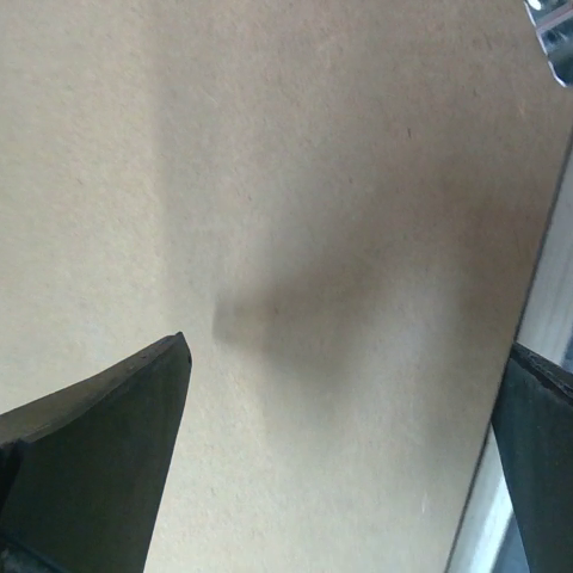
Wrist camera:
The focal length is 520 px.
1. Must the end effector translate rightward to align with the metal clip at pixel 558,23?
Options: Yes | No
Yes
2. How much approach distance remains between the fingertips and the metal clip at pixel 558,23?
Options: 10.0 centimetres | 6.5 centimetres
6.5 centimetres
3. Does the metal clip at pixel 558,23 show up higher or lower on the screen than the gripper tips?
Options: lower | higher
higher
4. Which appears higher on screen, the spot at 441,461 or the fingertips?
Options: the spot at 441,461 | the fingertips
the fingertips
